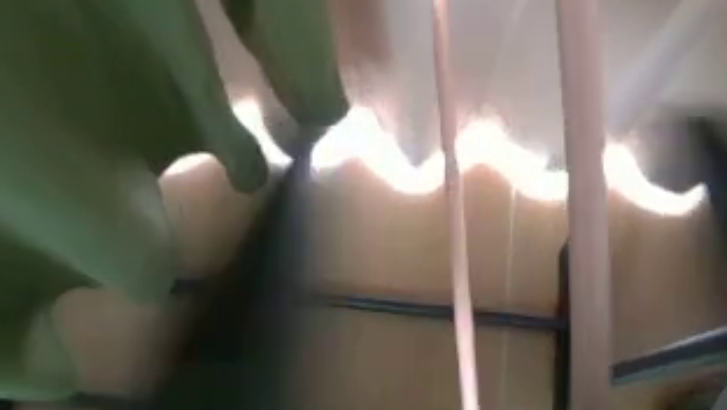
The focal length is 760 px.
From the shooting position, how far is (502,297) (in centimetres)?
100.7

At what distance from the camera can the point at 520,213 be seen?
3.394 feet

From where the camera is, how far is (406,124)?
972mm

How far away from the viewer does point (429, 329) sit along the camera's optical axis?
984mm

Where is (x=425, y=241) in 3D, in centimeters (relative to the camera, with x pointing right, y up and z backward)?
(8.3, -4.7, -100.2)

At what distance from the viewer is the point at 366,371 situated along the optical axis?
0.97m

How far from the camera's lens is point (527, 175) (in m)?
1.04

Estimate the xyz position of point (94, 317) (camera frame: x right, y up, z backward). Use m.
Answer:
(-0.324, -0.136, -0.976)

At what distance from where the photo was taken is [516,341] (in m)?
0.99

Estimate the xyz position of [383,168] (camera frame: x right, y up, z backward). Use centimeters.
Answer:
(2.8, 4.9, -101.6)

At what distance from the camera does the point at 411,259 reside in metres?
1.00

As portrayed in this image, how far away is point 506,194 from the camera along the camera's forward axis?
104.1 centimetres
